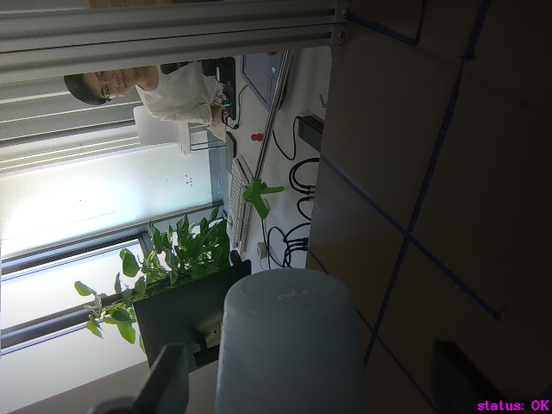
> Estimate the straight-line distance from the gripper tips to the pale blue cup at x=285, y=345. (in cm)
1.6 cm
